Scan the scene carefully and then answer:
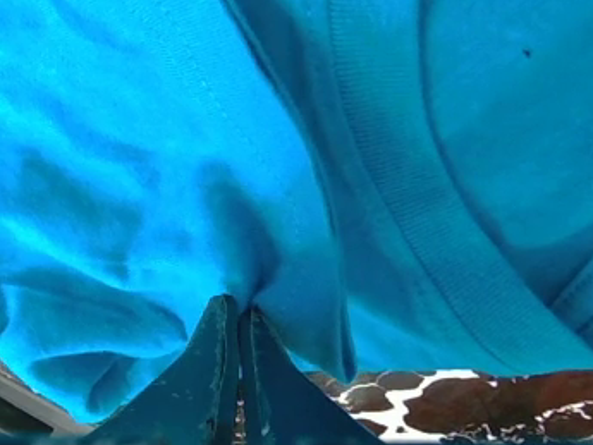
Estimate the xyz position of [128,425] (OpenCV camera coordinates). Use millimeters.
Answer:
(-20, 25, 80)

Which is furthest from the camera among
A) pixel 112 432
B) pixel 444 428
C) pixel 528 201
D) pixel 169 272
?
pixel 444 428

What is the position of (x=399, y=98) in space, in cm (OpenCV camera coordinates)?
(1.9, -2.3, 12.8)

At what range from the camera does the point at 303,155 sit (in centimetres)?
13.2

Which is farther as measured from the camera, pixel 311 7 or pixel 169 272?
pixel 169 272

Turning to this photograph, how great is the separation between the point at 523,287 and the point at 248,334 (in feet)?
0.207

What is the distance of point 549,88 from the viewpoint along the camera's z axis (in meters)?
0.124

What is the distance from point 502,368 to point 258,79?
90 millimetres

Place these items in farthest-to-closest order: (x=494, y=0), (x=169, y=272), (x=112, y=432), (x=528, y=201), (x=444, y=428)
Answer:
(x=444, y=428) → (x=169, y=272) → (x=528, y=201) → (x=494, y=0) → (x=112, y=432)

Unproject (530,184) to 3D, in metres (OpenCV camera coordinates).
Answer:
(0.046, -0.007, 0.136)

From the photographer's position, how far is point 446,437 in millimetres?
208

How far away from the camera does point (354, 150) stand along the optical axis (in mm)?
137

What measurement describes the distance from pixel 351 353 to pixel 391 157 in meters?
0.047

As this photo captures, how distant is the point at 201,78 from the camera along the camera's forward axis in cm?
13.0

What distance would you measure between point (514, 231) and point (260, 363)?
0.223 feet

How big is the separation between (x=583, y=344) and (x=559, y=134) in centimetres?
5.1

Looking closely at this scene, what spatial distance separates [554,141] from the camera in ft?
0.425

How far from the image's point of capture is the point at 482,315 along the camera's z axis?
15.4cm

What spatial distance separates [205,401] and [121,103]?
0.243 ft

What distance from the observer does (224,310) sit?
136mm

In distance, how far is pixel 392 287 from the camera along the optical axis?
15.7 centimetres

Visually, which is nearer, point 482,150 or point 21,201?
point 482,150

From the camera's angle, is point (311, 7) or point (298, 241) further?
point (298, 241)
